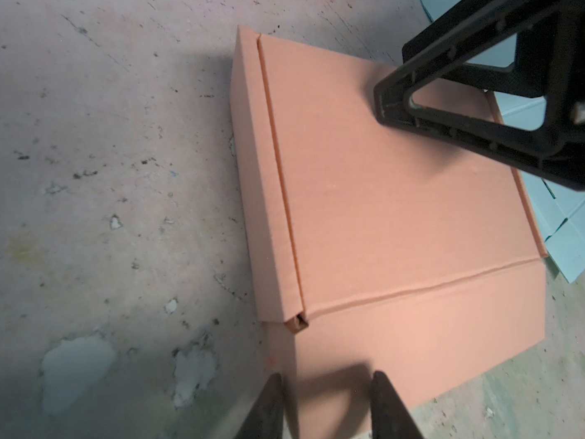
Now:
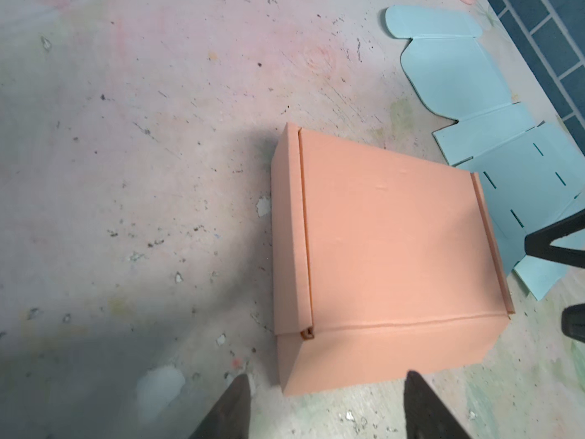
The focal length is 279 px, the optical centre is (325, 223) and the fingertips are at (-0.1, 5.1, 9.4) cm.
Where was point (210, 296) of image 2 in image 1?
[159, 249]
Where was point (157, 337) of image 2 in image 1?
[79, 297]
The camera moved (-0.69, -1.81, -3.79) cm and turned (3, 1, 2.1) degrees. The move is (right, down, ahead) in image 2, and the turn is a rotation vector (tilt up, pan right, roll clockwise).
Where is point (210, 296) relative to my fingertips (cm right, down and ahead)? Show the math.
Match in image 1: (159, 249)
Lens distortion: small
With the camera's turn undone = (159, 249) rotated by (-3, -1, -2.1) degrees = (153, 270)
Parallax in x = 153 − 210 = -57 px
Pixels from centre = 153 − 325 = -172 px
Depth = (focal length × move right − pixels from centre × move ahead) / parallax = (279 × (-0.69) − (-172) × (-3.79)) / (-57) = (-192.51 − 651.88) / (-57) = -844.39 / (-57) = 14.8 cm
Right of the camera ≈ -6.1 cm
Down from the camera ≈ 3.6 cm
Offset = (right, down, depth) − fingertips = (-6.1, 3.6, 14.8) − (-0.1, 5.1, 9.4) = (-6.0, -1.5, 5.4) cm
Would closing now pinch that exact spot? no
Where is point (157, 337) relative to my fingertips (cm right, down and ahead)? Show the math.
Match in image 1: (79, 297)
Lens distortion: small
With the camera's turn undone = (79, 297) rotated by (-3, -1, -2.1) degrees = (69, 324)
Parallax in x = 69 − 157 = -88 px
Pixels from centre = 69 − 325 = -256 px
Depth = (focal length × move right − pixels from centre × move ahead) / parallax = (279 × (-0.69) − (-256) × (-3.79)) / (-88) = (-192.51 − 970.24) / (-88) = -1162.75 / (-88) = 13.2 cm
Right of the camera ≈ -7.9 cm
Down from the camera ≈ 5.0 cm
Offset = (right, down, depth) − fingertips = (-7.9, 5.0, 13.2) − (-0.1, 5.1, 9.4) = (-7.8, -0.1, 3.8) cm
Would closing now pinch that exact spot? no
